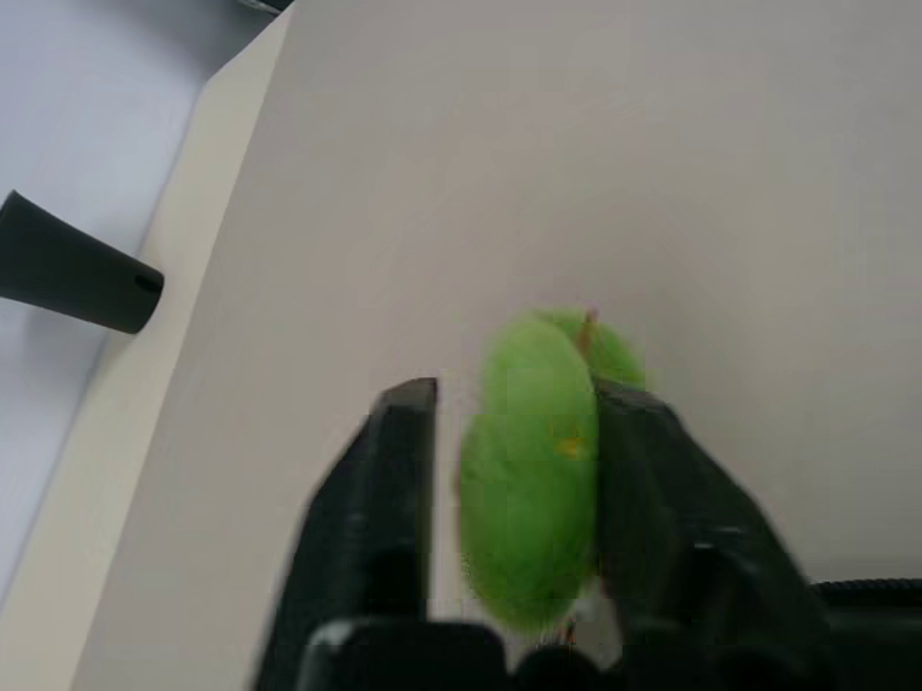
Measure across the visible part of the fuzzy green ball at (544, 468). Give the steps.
True size ≈ 2.2 cm
Edge pixels: (461, 447), (596, 482)
Apparent size = √((596 − 461)² + (482 − 447)²) = 139 px
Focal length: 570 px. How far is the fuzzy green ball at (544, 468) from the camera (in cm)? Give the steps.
Depth = focal length × true size / apparent size = 570 × 2.2 / 139 = 9.0 cm
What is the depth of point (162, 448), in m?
0.398
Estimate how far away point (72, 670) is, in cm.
35.6
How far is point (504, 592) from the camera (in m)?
0.084
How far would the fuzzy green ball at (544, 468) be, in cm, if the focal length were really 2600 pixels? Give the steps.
Depth = focal length × true size / apparent size = 2600 × 2.2 / 139 = 41.2 cm
